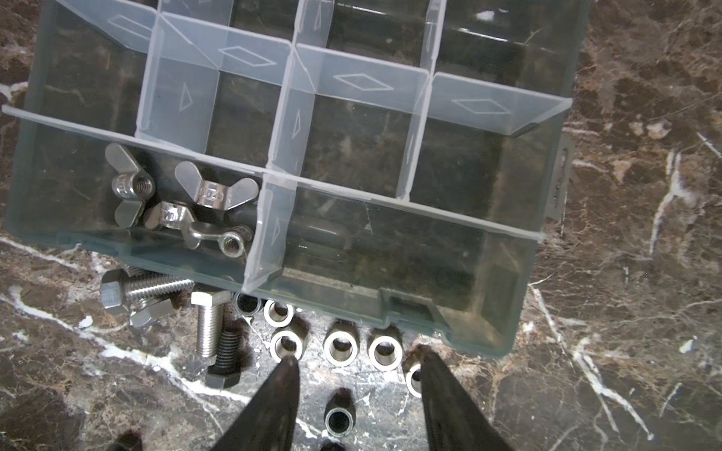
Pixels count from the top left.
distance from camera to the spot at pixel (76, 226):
19.5 cm.
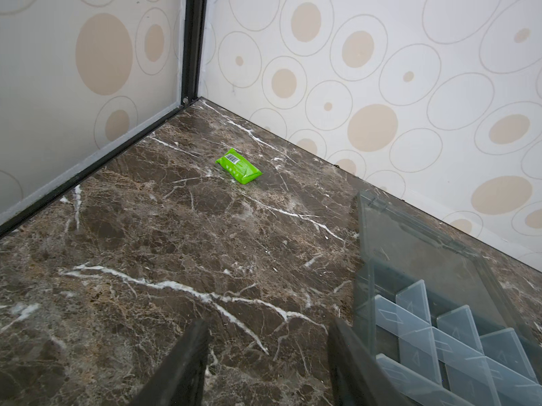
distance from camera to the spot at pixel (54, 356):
19.7 cm.
